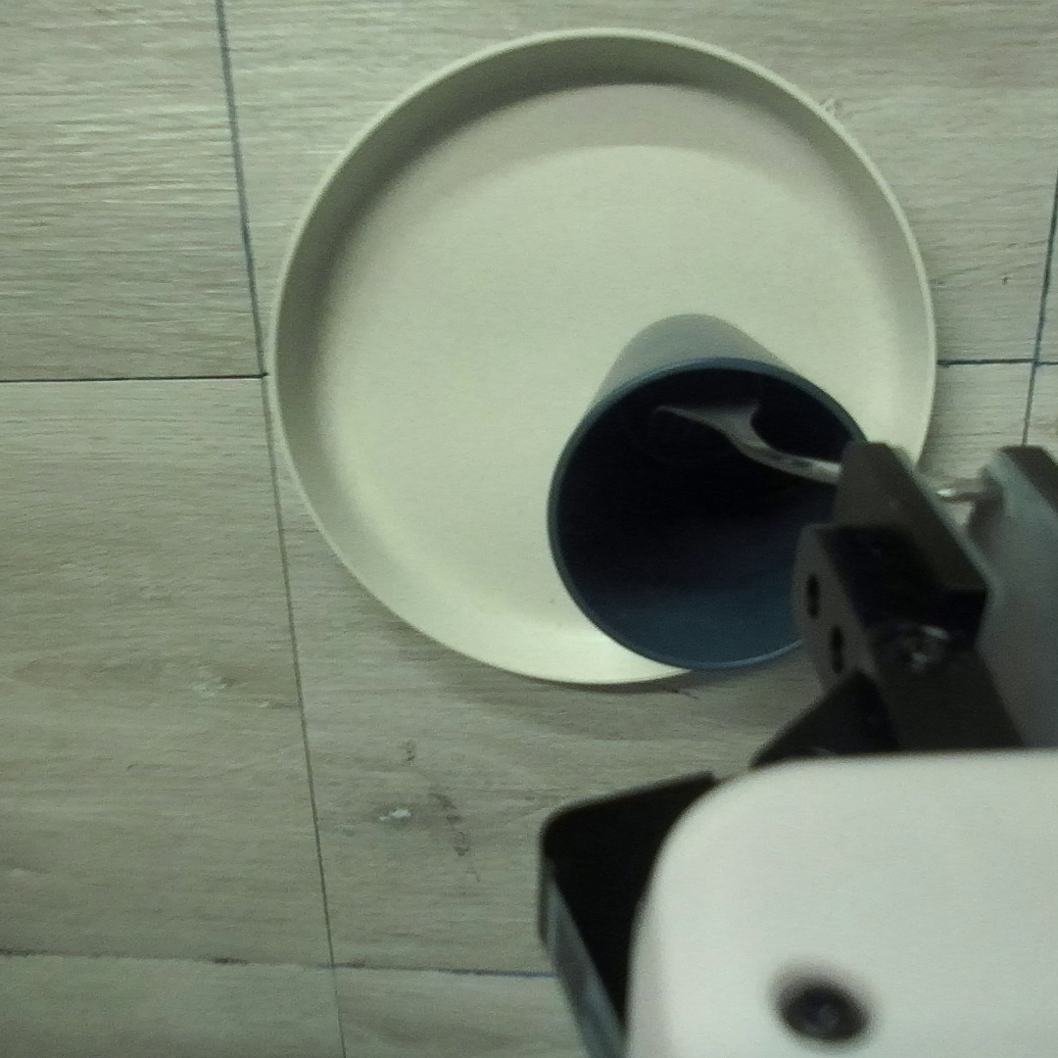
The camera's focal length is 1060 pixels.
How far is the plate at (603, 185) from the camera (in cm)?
40.4
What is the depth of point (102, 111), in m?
0.41
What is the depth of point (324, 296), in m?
0.42
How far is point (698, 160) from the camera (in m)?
0.39
